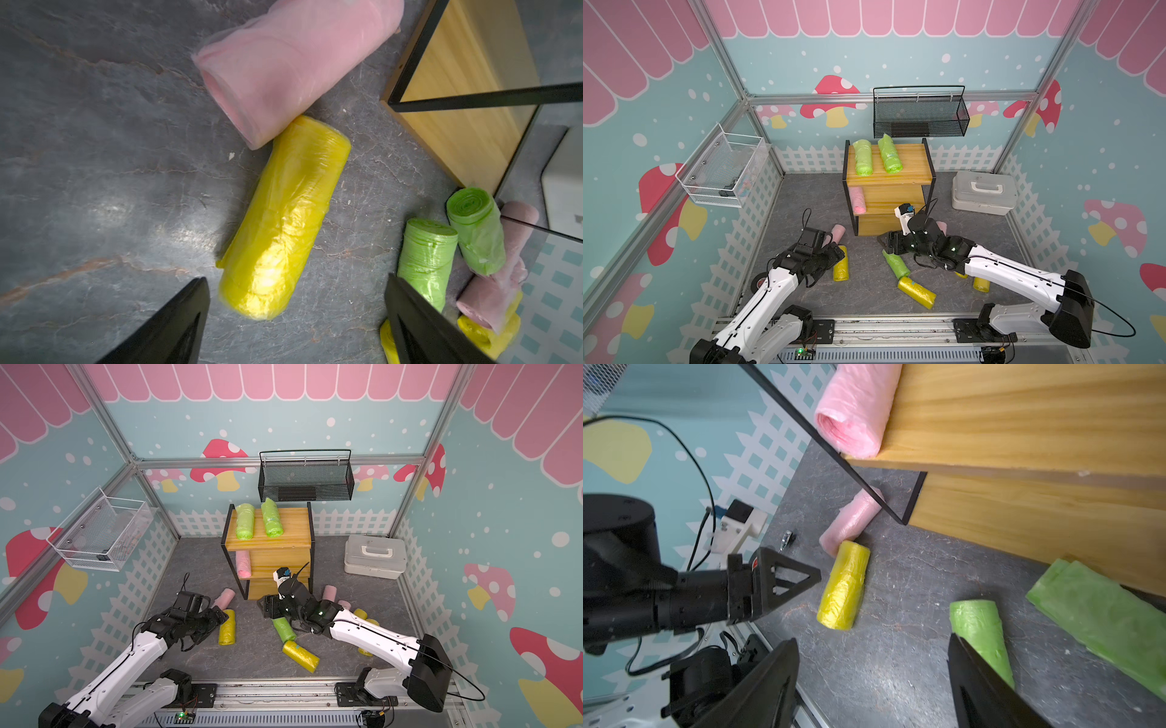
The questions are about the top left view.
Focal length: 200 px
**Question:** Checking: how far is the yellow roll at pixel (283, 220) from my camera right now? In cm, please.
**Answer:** approximately 13.3 centimeters

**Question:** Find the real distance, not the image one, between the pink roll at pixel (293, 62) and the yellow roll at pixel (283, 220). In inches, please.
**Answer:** approximately 3.5 inches

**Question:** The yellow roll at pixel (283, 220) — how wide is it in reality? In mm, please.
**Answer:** approximately 53 millimeters

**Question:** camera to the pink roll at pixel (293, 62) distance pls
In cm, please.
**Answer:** approximately 11.1 centimeters

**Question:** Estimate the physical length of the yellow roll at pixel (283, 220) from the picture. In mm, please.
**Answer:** approximately 129 millimeters

